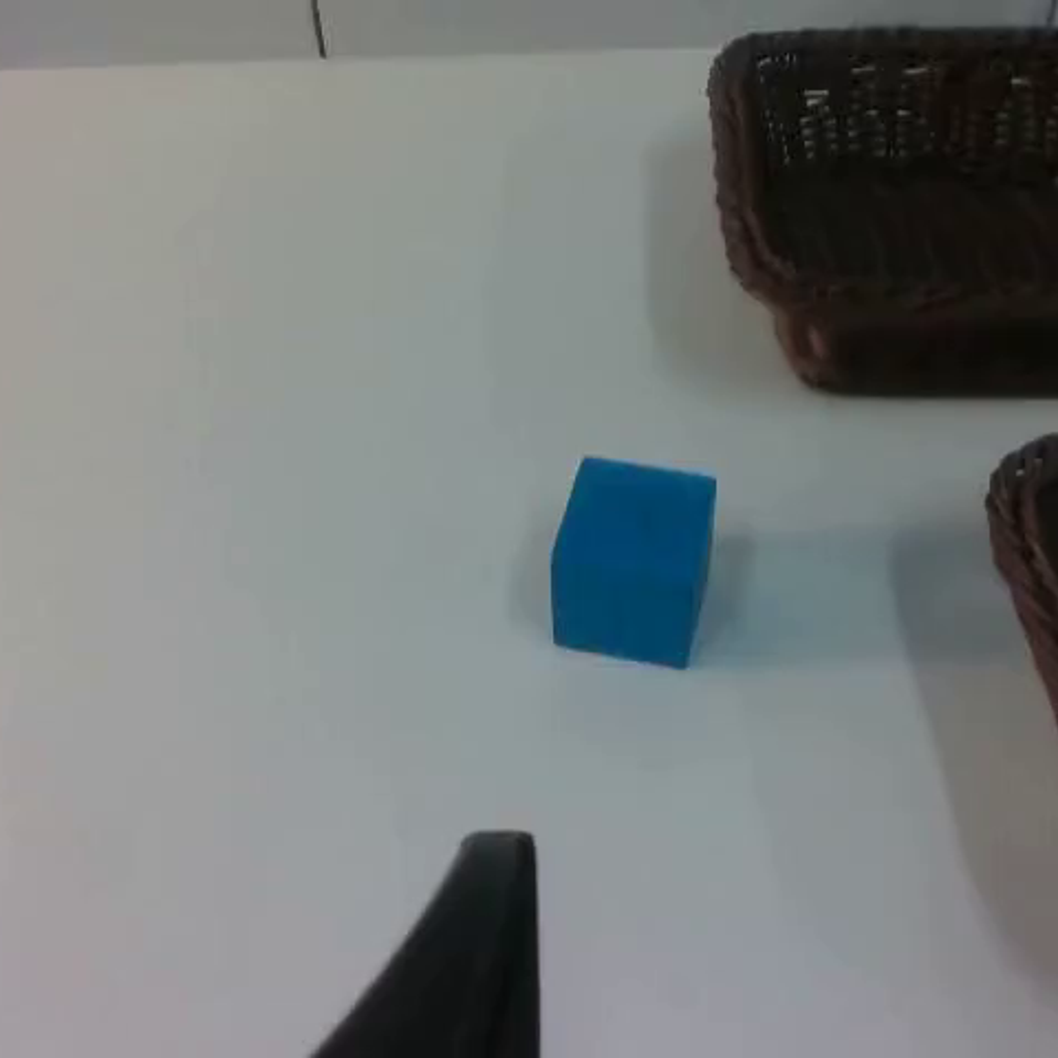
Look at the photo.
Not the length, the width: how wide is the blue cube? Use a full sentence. The estimated width of the blue cube is 0.051 meters.
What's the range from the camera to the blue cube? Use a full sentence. Looking through the camera, the blue cube is about 0.447 meters away.
